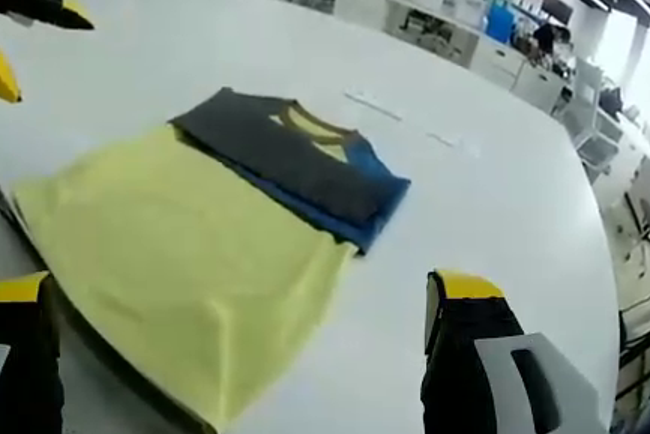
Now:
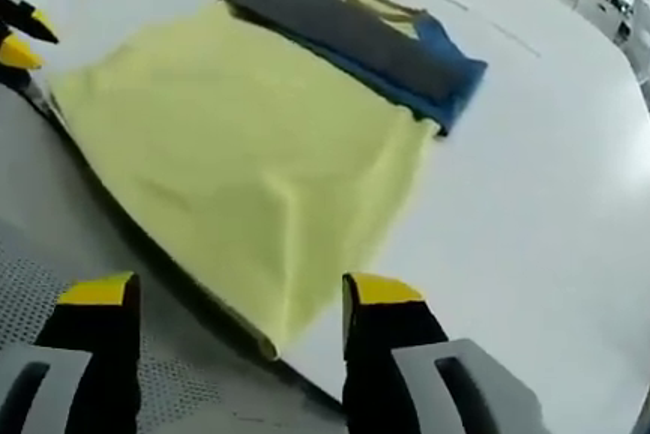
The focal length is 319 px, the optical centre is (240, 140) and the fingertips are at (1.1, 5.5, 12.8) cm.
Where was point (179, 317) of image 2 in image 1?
[134, 404]
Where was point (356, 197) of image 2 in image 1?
[280, 314]
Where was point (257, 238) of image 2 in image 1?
[196, 347]
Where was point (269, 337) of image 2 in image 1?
[210, 421]
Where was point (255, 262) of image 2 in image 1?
[196, 364]
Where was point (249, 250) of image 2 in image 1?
[190, 354]
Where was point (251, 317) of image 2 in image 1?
[193, 406]
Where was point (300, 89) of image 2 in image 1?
[234, 217]
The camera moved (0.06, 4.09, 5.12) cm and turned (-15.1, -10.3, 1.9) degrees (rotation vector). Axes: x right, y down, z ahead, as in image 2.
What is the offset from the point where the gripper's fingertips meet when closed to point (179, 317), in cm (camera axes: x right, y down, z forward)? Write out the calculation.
Same point in image 1: (134, 404)
Lens distortion: too large to triangulate
Estimated depth: about 18.4 cm
Right of the camera: about -4.0 cm
Down from the camera: about 11.7 cm
Offset = (right, down, depth) - fingertips = (-4.0, 11.7, 18.4) - (1.1, 5.5, 12.8) = (-5.1, 6.2, 5.6) cm
Between the fingers? no
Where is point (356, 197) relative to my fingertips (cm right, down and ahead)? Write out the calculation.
Same point in image 1: (280, 314)
Lens distortion: too large to triangulate
Estimated depth: about 21.9 cm
Right of the camera: about 8.4 cm
Down from the camera: about 4.1 cm
Offset = (right, down, depth) - fingertips = (8.4, 4.1, 21.9) - (1.1, 5.5, 12.8) = (7.3, -1.4, 9.1) cm
Between the fingers? no
